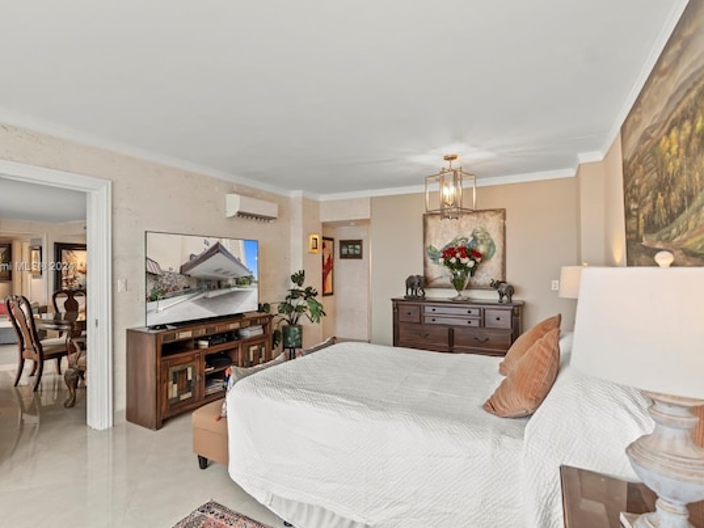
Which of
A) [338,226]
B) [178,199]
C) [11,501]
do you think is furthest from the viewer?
[338,226]

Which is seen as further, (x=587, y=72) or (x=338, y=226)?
(x=338, y=226)

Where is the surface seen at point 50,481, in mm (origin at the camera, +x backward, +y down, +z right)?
(-2402, 1400, -1941)

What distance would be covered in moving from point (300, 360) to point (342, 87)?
182 cm

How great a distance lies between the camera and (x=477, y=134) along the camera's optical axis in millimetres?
3308

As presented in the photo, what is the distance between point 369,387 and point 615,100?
2422 mm

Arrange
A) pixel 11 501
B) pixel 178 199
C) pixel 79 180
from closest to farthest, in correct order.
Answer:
1. pixel 11 501
2. pixel 79 180
3. pixel 178 199

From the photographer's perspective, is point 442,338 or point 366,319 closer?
point 442,338

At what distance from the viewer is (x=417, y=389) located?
90.8 inches

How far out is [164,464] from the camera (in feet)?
8.79

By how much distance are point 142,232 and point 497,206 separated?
395cm

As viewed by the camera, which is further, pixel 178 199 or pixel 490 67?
pixel 178 199

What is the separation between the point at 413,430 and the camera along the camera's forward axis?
1777 mm

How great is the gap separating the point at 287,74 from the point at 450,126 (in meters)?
1.44

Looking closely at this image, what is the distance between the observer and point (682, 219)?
158 centimetres

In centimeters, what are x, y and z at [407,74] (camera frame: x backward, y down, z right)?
(-226, -107, 30)

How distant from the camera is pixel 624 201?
275 cm

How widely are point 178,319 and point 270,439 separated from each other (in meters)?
2.11

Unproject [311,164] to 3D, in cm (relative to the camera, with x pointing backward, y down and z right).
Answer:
(-420, -106, -44)

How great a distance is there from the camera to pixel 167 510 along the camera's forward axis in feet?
7.11

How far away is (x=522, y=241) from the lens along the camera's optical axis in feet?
15.7

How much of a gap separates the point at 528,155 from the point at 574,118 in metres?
0.94

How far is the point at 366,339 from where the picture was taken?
7130mm
